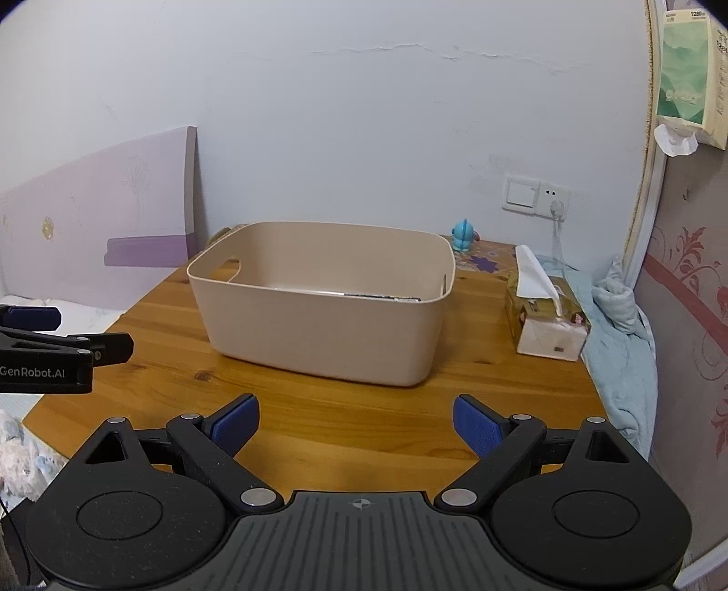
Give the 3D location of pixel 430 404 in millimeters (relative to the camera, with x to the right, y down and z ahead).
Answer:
(73, 91, 353)

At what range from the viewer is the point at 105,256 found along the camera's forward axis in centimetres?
85.7

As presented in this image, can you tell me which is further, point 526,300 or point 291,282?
point 291,282

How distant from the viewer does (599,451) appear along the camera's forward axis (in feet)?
0.24

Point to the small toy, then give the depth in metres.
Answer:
(464, 233), 0.689 metres

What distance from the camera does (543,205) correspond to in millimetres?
712

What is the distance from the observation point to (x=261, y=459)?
0.945 feet

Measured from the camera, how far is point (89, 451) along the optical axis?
0.202 ft

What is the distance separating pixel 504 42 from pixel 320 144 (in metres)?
0.51

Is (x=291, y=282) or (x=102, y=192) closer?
(x=291, y=282)

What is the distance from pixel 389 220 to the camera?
0.81 metres

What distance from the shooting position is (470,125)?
0.65 metres

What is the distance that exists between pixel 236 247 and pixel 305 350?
215 mm

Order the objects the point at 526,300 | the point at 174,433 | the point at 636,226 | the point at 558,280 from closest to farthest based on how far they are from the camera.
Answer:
the point at 174,433 → the point at 526,300 → the point at 558,280 → the point at 636,226

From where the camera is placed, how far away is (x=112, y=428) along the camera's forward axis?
0.238 ft

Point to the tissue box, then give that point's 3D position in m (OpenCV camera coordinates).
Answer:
(544, 318), at (0.231, -0.002, 0.388)

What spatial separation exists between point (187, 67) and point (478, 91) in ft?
2.42

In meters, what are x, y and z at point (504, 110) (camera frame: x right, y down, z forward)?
(0.320, -0.472, 0.612)

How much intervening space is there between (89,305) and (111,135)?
60.9cm
